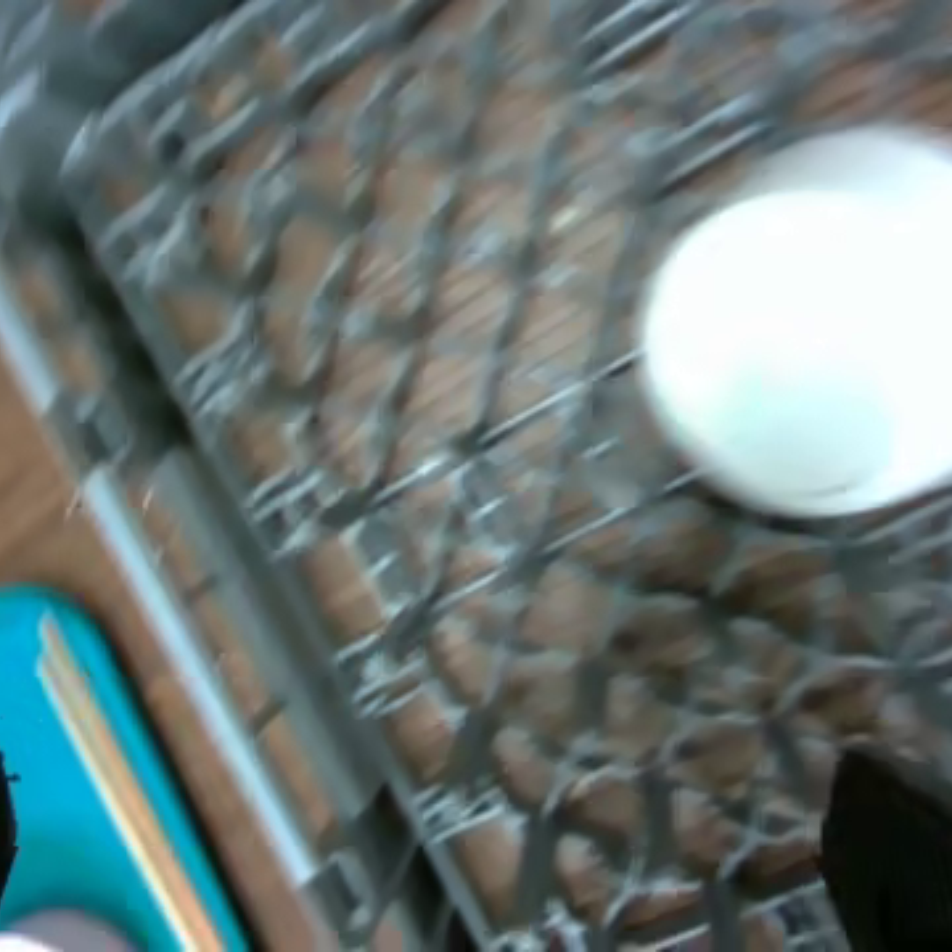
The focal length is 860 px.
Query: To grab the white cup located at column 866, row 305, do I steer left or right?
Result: Right
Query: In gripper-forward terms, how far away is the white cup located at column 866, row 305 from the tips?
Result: ~0.155 m
